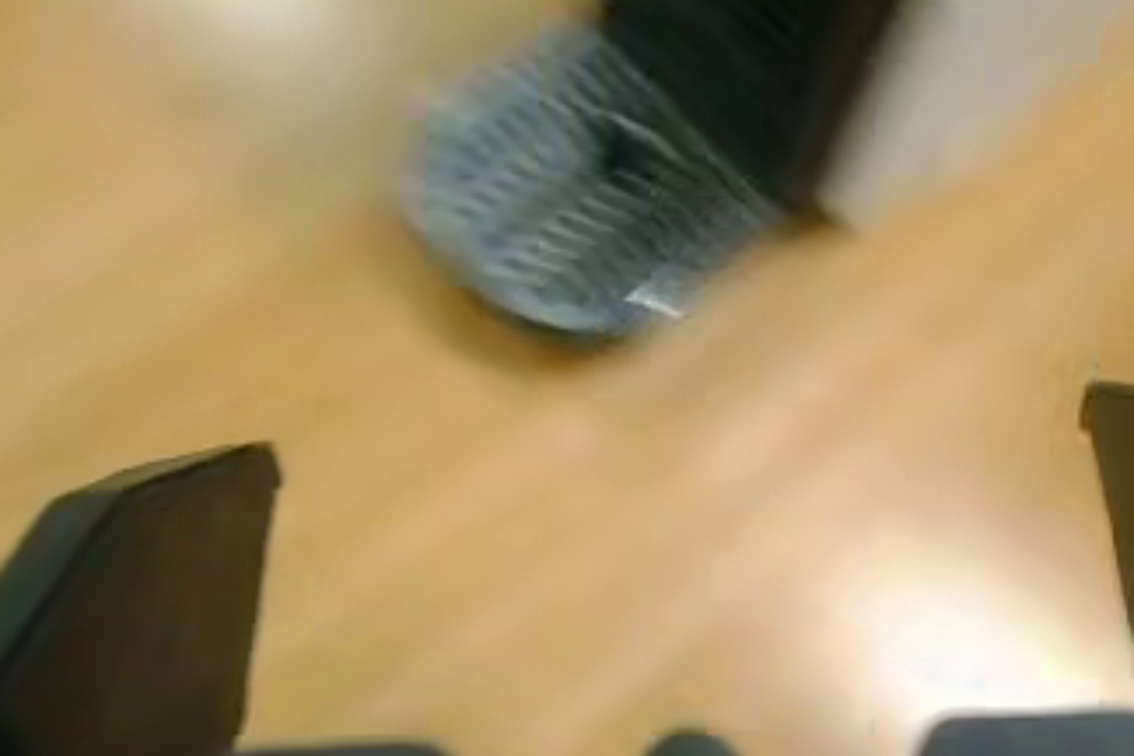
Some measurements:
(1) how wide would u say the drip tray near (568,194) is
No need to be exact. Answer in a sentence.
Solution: I'd estimate 0.09m.
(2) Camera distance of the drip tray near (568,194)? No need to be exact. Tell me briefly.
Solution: Depth: 0.29m.
